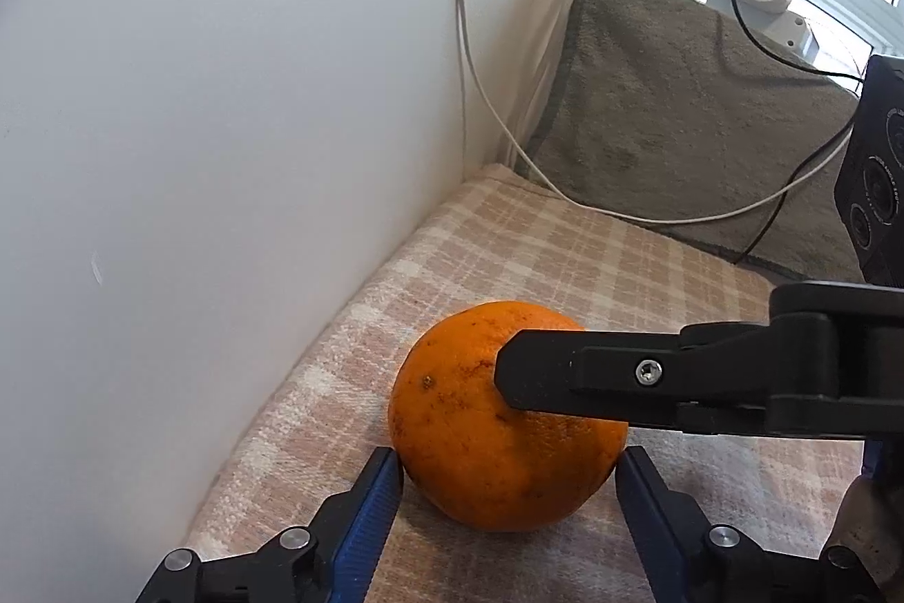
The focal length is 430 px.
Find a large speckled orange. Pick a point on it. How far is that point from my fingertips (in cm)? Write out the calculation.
Where the fingertips would meet: pixel (509, 454), depth ≈ 13.1 cm
Large speckled orange: pixel (496, 465), depth ≈ 9.9 cm
Ahead = object depth - fingertip depth = 9.9 - 13.1 = -3.2 cm
Right of the fingertips ≈ -0.3 cm
Down from the fingertips ≈ -0.6 cm
Straight-line distance = √(ahead² + right² + down²) = √((-3.2)² + (-0.3)² + (-0.6)²) = 3.3 cm
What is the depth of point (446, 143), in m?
0.23
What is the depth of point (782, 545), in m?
0.14
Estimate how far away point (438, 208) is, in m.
0.26
